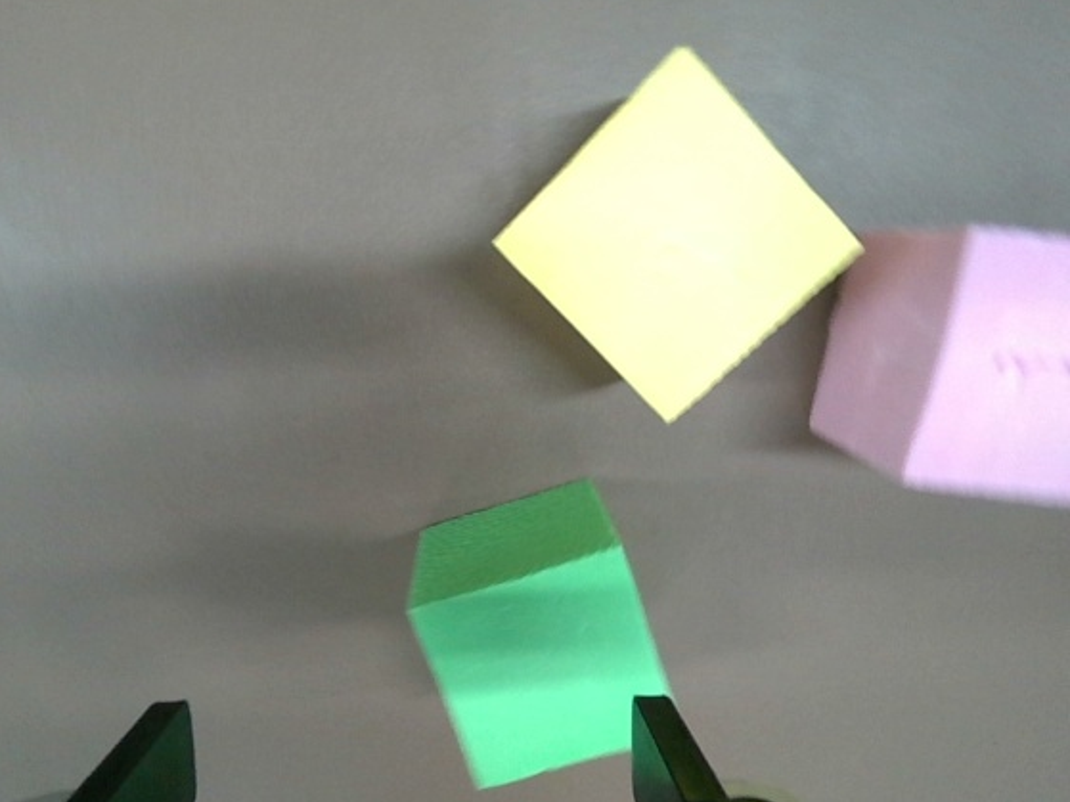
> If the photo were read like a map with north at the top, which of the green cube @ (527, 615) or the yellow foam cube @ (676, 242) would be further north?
the yellow foam cube
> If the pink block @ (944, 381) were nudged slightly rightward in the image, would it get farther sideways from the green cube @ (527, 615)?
yes
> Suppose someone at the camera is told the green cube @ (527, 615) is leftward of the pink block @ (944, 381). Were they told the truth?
yes
